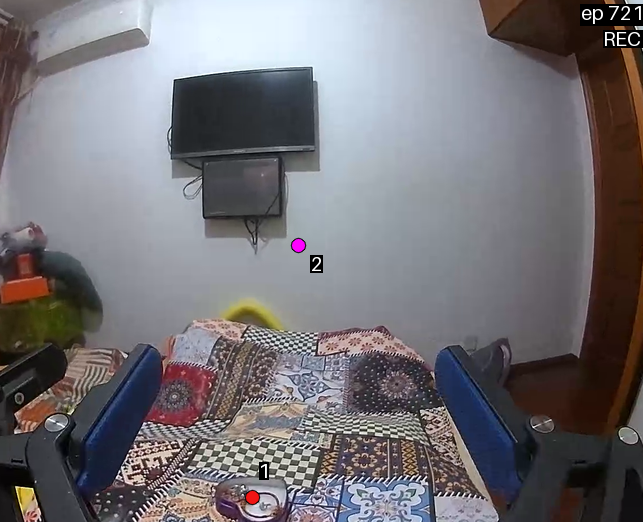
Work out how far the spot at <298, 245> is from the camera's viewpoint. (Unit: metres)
1.76 meters

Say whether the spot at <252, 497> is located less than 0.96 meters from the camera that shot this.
yes

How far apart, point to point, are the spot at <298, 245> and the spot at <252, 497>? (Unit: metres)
1.43 meters

